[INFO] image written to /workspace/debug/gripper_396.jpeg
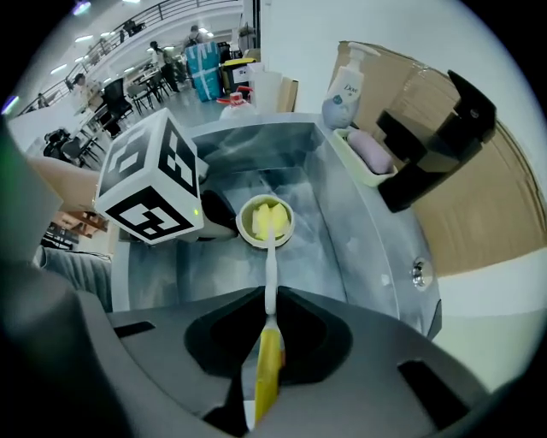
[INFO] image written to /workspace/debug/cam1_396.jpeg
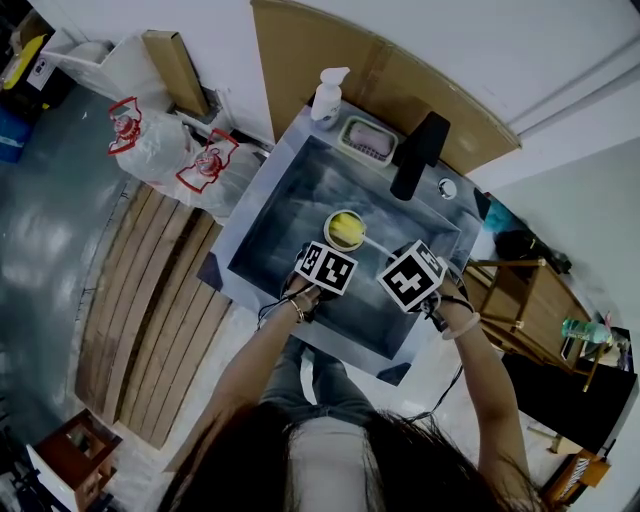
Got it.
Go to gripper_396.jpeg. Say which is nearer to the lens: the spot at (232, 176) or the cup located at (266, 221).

The cup located at (266, 221) is in front.

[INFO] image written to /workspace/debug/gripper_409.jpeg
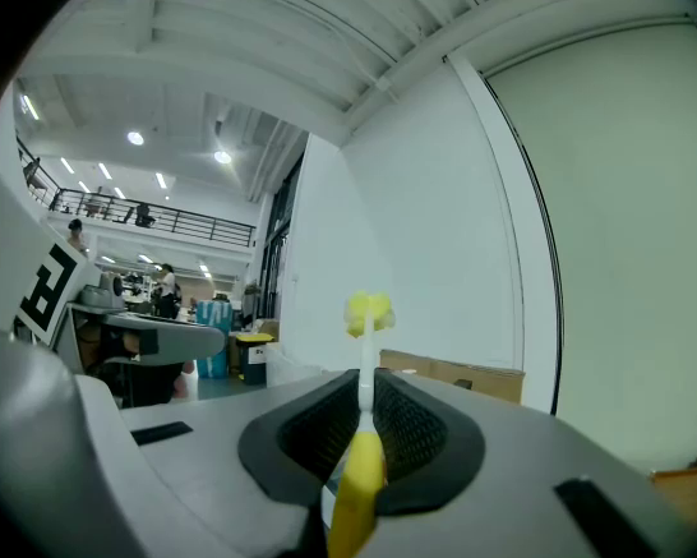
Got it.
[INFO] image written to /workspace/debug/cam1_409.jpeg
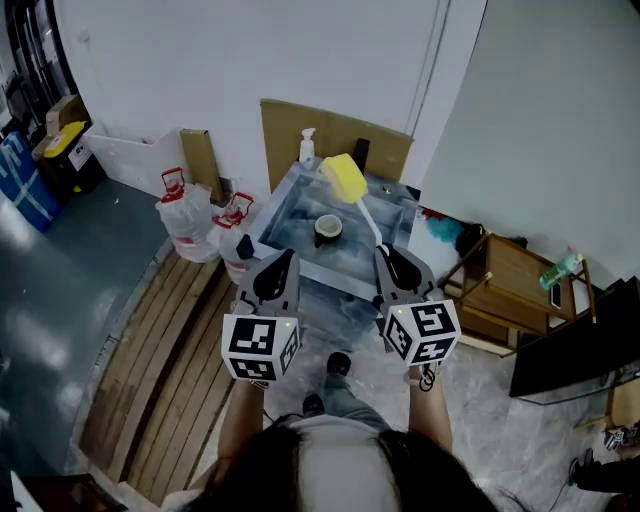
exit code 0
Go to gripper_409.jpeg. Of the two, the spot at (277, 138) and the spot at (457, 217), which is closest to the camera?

That's the spot at (457, 217).

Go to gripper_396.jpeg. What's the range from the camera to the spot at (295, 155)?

Estimated at 31.2cm.

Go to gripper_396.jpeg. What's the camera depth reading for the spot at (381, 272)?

13.8cm.

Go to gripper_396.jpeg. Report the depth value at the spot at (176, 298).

19.7cm.

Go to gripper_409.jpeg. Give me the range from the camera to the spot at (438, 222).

Around 76.3cm.

